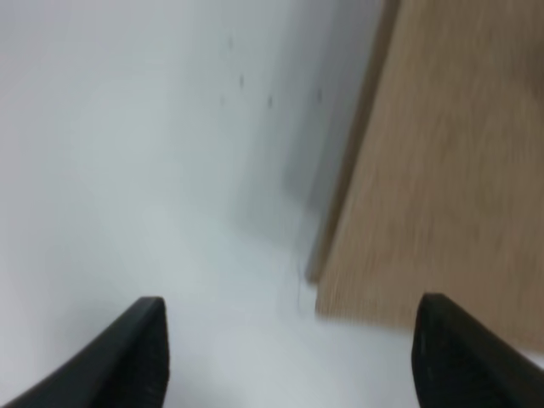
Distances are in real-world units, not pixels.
The straight-line distance between the point at (272, 354) and the point at (165, 226) is 12 cm.
The Euclidean distance from the point at (119, 178) to the point at (12, 376) measures 17 cm.
The point at (12, 376) has a depth from the camera of 39 cm.
From where the picture was taken, the point at (506, 237) is about 33 cm away.
The camera is separated from the point at (272, 354) by 38 cm.
The point at (262, 146) has a depth from the camera of 36 cm.
A straight line from the point at (262, 146) to the point at (506, 237) would be 17 cm long.
The estimated depth of the point at (119, 178) from the camera is 37 cm.
